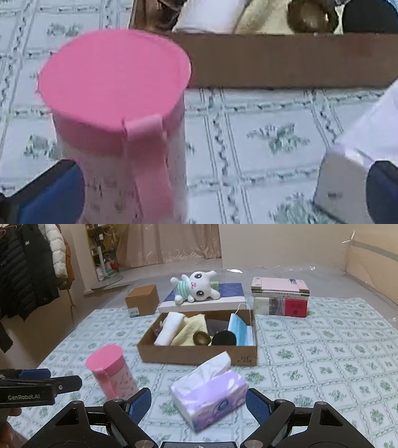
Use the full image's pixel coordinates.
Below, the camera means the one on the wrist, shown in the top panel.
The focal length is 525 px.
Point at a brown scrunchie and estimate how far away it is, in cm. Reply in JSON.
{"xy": [313, 15], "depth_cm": 53.3}
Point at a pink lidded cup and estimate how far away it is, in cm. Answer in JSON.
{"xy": [120, 137], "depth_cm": 27.5}
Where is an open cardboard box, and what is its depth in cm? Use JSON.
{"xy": [330, 59], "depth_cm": 47.9}
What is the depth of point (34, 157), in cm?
40.9
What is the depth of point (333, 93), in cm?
50.2
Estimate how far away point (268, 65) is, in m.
0.480
